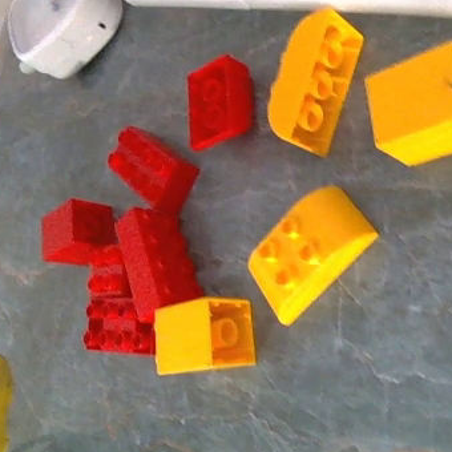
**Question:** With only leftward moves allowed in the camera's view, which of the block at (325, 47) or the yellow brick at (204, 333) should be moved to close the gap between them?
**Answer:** The block

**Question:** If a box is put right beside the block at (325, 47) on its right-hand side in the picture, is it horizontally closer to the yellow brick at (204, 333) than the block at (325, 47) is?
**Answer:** No

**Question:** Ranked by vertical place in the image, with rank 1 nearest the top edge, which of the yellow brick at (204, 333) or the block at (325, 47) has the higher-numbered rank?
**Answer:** The yellow brick

